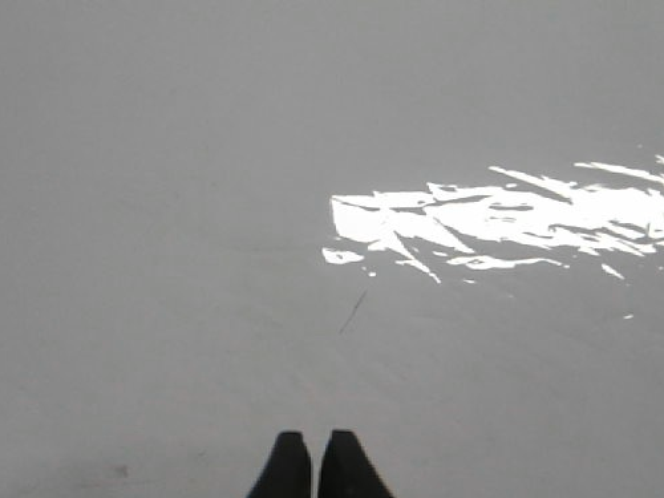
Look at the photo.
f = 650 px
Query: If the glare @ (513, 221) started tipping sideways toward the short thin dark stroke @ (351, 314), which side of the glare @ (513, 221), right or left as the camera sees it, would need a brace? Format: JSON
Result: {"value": "left"}
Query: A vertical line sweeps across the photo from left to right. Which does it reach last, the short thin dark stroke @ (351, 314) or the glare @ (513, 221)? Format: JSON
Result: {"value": "the glare"}
